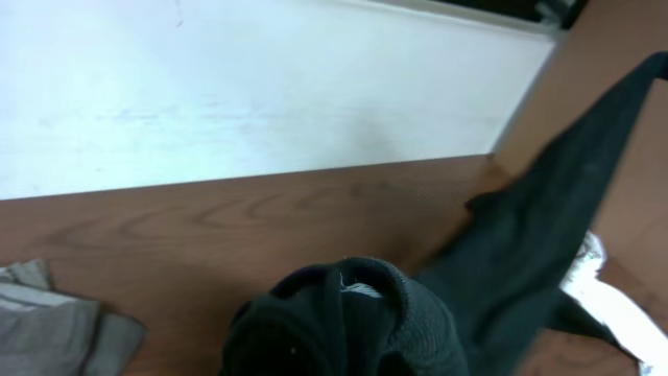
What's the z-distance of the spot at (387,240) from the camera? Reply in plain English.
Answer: The spot at (387,240) has a depth from the camera of 67.0 cm.
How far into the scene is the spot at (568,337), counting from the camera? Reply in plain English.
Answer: The camera is separated from the spot at (568,337) by 59.3 cm.
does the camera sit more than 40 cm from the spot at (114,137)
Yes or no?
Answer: yes
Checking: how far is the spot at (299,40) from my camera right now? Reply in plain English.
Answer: The spot at (299,40) has a depth from the camera of 57.2 cm.
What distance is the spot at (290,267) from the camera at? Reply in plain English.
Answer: The spot at (290,267) appears at a camera distance of 56.0 cm.
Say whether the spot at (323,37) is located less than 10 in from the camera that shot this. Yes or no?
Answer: no
